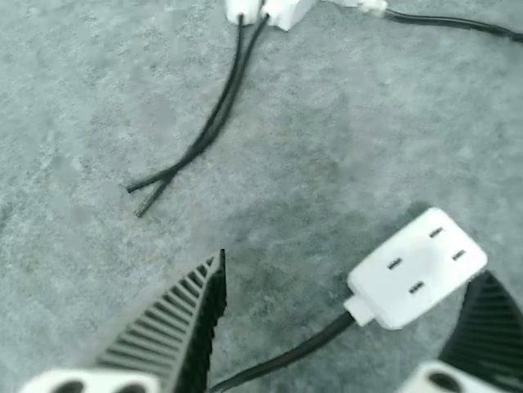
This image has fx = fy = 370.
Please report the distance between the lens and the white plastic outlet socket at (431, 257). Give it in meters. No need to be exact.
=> ~0.15 m.
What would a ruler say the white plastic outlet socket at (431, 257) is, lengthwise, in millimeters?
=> ~56 mm.
